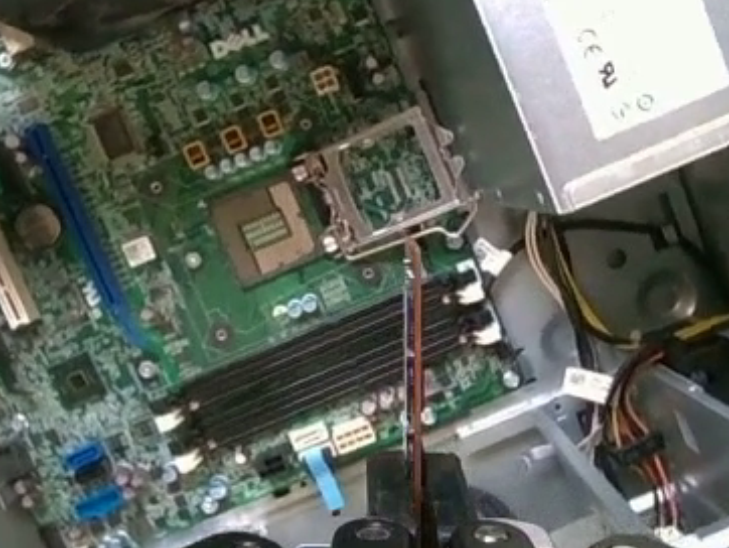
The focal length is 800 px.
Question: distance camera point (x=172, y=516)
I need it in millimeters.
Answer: about 385 millimeters

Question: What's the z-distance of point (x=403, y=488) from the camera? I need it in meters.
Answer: about 0.150 meters

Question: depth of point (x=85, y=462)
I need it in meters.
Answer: about 0.373 meters

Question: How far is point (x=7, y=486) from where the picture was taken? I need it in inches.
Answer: about 14.6 inches

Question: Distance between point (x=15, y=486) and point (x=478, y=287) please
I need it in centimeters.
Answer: about 23.6 centimeters

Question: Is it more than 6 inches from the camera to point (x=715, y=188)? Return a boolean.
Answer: true

